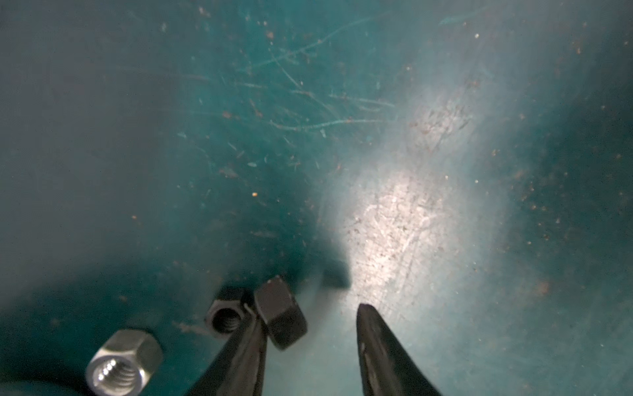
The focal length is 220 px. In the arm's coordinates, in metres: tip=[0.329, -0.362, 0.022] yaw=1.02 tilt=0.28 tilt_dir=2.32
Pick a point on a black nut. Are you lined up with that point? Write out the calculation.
Black nut: pixel (275, 304)
Going straight down, the gripper lands at: (311, 303)
Gap right in the image ~ -0.014 m
Gap up in the image ~ 0.010 m
Image right, in the arm's axes = (cos(yaw), sin(yaw)) = (cos(1.02), sin(1.02)) = (0.523, 0.852)
Image up, in the arm's axes = (-sin(yaw), cos(yaw)) = (-0.852, 0.523)
Move = gap right * image right + gap up * image up = -0.014 * (0.523, 0.852) + 0.010 * (-0.852, 0.523) = (-0.016, -0.007) m
Target = tip + move = (0.329, -0.362) + (-0.016, -0.007) = (0.313, -0.369) m
Distance to move = sqrt((-0.016)**2 + (-0.007)**2) = 0.017 m
Lined up (within 0.02 m)? 0.017 < 0.02, so yes
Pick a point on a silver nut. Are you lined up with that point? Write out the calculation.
Silver nut: pixel (122, 367)
Going straight down, the gripper lands at: (311, 303)
Gap right in the image ~ -0.084 m
Gap up in the image ~ -0.021 m
Image right, in the arm's axes = (cos(yaw), sin(yaw)) = (cos(1.02), sin(1.02)) = (0.523, 0.852)
Image up, in the arm's axes = (-sin(yaw), cos(yaw)) = (-0.852, 0.523)
Move = gap right * image right + gap up * image up = -0.084 * (0.523, 0.852) + (-0.021) * (-0.852, 0.523) = (-0.026, -0.083) m
Target = tip + move = (0.329, -0.362) + (-0.026, -0.083) = (0.303, -0.445) m
Distance to move = sqrt((-0.026)**2 + (-0.083)**2) = 0.087 m
Lined up (within 0.02 m)? 0.087 >= 0.02, so no
